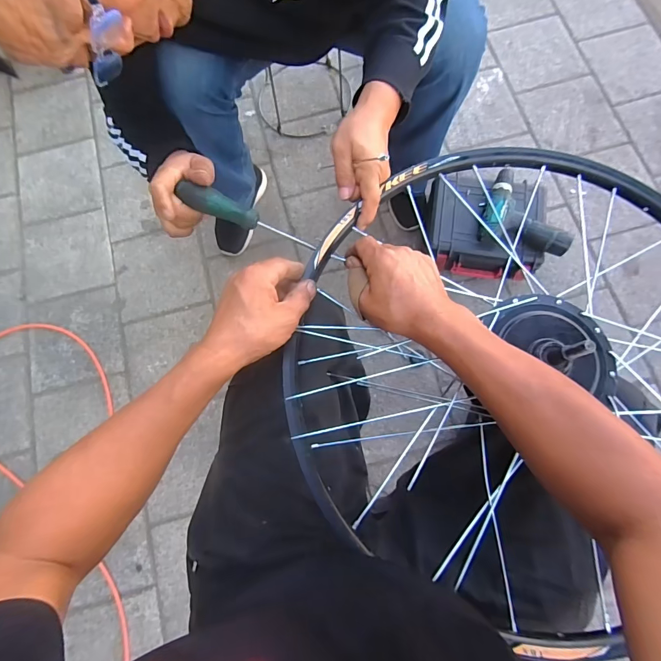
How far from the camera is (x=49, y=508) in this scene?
0.968ft

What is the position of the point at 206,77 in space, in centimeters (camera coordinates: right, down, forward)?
(-19.7, -40.3, 60.9)

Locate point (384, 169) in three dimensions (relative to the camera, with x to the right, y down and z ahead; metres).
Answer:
(0.065, -0.191, 0.457)

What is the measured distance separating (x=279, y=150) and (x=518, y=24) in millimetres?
917

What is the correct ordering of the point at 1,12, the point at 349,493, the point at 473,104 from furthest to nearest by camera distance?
the point at 473,104, the point at 349,493, the point at 1,12

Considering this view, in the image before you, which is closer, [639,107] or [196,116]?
[196,116]

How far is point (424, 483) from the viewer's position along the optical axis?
0.503 metres

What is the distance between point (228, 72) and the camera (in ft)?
2.142

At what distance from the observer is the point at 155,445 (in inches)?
13.14

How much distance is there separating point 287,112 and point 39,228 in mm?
777

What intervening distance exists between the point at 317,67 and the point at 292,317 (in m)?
1.116

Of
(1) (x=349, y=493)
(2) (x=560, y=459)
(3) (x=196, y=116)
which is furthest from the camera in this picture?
(3) (x=196, y=116)

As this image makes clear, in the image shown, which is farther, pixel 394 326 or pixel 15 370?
pixel 15 370

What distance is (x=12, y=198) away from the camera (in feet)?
3.530

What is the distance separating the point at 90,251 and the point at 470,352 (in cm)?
105.7

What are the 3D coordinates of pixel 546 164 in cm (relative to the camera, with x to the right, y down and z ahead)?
(27.5, -21.2, 48.9)

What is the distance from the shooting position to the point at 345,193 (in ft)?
1.528

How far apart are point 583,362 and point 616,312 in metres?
0.760

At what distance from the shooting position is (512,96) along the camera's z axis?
115.8 cm

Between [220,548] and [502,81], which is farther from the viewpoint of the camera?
[502,81]

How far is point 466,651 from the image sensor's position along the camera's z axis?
240 mm

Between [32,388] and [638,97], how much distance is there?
188.7cm

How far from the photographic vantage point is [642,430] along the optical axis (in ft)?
1.428
